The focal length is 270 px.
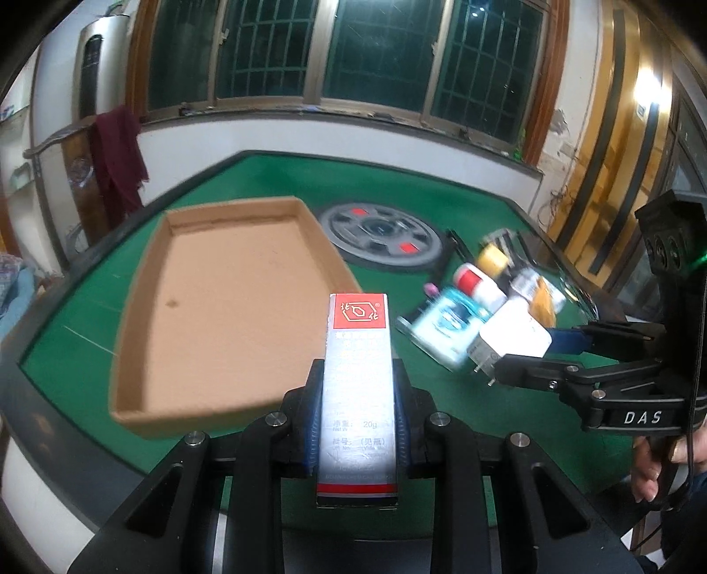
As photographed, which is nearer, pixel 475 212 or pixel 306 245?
pixel 306 245

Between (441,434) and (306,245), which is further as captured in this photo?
(306,245)

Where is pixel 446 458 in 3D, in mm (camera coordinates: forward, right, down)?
(61, 25, 43)

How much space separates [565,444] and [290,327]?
331 millimetres

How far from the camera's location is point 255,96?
117.1cm

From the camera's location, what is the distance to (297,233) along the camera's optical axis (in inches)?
14.94

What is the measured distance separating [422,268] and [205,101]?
1.679m

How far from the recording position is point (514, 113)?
43.85 inches

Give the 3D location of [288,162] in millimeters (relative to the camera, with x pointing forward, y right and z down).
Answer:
(708, -190, -404)

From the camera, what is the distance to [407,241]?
1.339ft

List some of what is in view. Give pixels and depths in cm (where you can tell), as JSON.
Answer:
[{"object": "white wall", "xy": [336, 137], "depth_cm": 122.6}, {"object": "green table", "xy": [398, 186], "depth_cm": 66.7}, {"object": "dark red cloth", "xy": [119, 155]}]

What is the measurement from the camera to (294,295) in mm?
297

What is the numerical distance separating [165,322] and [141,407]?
0.099 m

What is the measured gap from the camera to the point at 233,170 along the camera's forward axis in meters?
0.614

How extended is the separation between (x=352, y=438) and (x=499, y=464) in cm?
5.0

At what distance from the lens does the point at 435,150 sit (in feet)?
4.049

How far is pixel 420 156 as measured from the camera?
126.4 cm

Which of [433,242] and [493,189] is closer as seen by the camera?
[433,242]
